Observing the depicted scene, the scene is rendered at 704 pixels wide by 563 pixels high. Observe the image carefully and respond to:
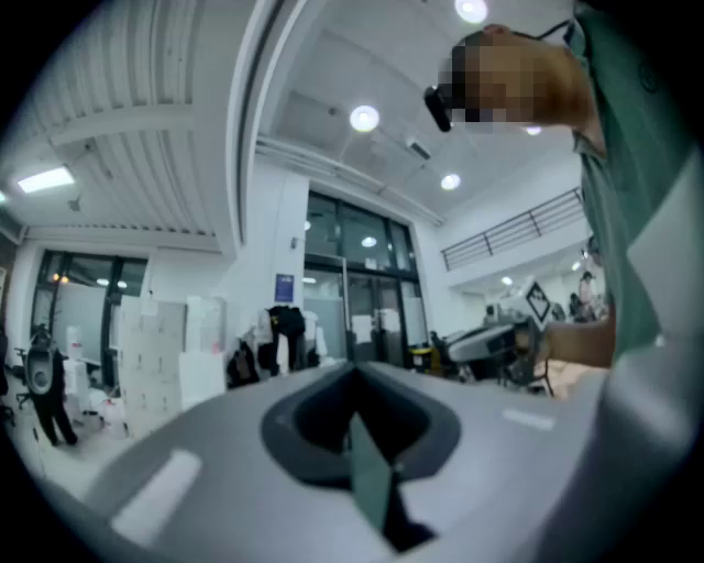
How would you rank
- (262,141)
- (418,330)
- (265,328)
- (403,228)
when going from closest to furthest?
1. (265,328)
2. (262,141)
3. (418,330)
4. (403,228)

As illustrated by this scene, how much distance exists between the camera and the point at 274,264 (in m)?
2.459

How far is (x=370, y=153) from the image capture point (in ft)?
10.851

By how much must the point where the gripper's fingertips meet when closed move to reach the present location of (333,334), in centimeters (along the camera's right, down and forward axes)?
(-35.8, 92.9, 289.5)

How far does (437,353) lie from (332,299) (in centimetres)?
275.3

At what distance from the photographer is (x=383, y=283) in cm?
396.3

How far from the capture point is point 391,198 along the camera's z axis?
14.280 ft

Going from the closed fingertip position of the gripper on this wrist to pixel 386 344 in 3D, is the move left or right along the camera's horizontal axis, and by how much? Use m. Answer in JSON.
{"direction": "right", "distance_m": 0.756}

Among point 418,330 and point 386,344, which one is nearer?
point 386,344

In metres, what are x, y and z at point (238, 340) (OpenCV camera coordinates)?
(-1.437, 0.729, 1.777)

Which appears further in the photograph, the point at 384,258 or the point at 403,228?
the point at 403,228

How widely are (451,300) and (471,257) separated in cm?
152.6

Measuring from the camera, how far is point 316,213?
11.679 ft

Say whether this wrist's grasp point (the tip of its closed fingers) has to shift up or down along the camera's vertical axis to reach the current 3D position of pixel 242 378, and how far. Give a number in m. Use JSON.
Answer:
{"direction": "down", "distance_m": 1.049}

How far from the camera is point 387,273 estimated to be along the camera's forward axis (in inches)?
158.21

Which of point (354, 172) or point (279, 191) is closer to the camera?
point (279, 191)

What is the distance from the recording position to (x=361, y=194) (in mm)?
3980

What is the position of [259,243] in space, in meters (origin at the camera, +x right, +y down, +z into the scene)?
(-1.494, -0.624, 2.405)

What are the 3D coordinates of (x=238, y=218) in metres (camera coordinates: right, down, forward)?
(-1.418, -0.799, 1.738)

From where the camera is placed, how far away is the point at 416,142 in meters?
2.621

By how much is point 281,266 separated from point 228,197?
4.816ft

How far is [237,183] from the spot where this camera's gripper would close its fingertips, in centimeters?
188.6

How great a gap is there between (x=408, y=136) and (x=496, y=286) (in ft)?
17.863

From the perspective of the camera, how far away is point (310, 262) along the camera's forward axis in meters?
3.052

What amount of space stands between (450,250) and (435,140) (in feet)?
11.253

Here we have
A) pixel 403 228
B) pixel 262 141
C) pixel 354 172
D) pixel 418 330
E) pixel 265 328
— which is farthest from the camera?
pixel 403 228

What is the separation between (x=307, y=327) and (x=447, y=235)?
543.2cm
